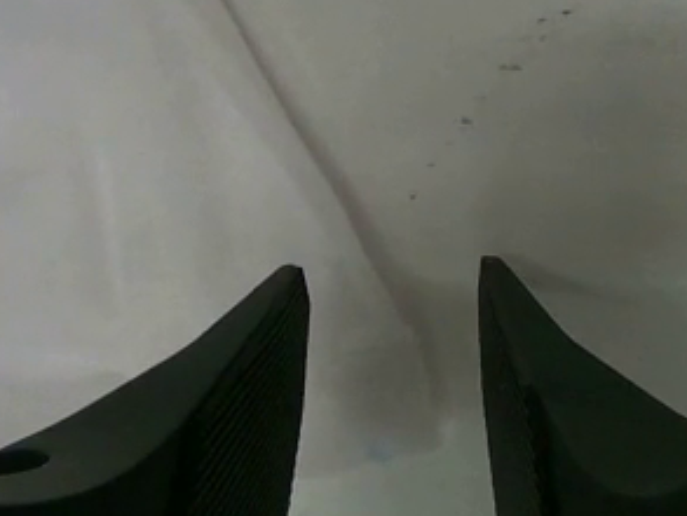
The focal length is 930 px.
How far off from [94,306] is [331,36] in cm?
8.7

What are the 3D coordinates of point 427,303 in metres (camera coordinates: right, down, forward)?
(0.015, 0.008, 0.161)

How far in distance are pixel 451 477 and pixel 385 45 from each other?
0.078 meters

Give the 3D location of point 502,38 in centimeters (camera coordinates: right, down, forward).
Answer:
(2.5, -3.4, 13.8)

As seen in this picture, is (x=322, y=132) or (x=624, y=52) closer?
(x=624, y=52)

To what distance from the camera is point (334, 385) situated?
0.583 feet

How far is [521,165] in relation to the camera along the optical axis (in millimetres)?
143

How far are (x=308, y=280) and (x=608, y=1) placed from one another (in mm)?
75

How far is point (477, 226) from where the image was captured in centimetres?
15.1

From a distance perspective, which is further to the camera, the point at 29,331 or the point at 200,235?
the point at 29,331

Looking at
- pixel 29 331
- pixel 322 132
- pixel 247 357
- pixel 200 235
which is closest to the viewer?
pixel 247 357

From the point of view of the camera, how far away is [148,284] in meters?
0.196

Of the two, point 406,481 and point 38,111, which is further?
point 38,111

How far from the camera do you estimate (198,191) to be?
0.180m

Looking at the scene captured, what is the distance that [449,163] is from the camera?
15.0cm

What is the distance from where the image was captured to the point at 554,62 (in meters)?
0.135

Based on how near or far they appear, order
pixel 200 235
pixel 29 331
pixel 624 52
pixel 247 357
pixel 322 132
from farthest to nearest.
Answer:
pixel 29 331 → pixel 200 235 → pixel 322 132 → pixel 624 52 → pixel 247 357

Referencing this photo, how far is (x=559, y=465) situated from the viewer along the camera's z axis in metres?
0.074

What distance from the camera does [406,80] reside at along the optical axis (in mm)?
149

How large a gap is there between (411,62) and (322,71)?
0.058 feet

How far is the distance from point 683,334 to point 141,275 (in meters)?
0.110

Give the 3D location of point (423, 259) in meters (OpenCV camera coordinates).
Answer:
(0.014, 0.000, 0.159)
